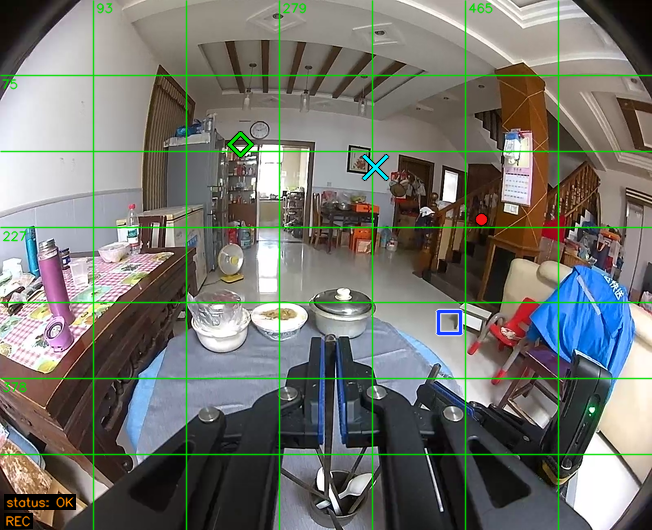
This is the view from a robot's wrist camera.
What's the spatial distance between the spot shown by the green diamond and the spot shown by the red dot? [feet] 14.6 feet.
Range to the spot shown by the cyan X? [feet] 15.8 feet.
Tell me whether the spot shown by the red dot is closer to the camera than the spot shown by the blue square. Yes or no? No.
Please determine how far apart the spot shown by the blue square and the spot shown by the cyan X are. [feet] 12.5 feet.
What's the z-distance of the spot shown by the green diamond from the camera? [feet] 13.4 feet.
